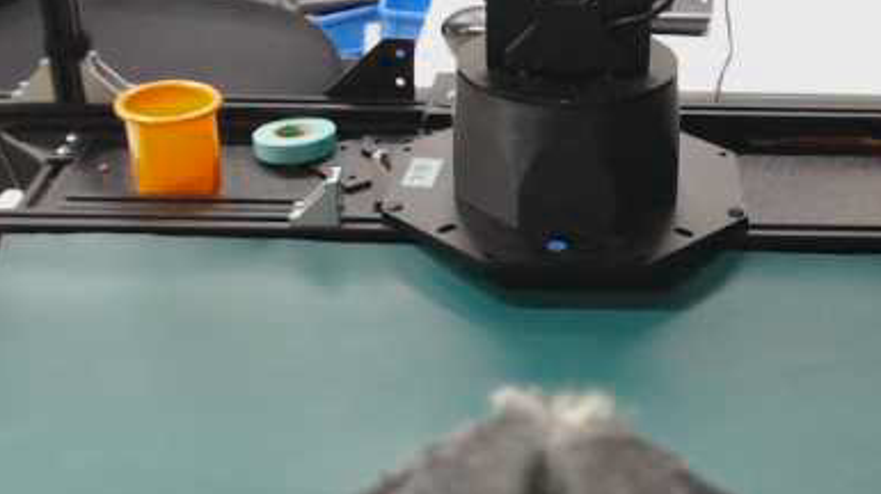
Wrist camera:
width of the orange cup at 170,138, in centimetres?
5.4 cm

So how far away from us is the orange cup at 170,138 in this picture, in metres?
0.870 m

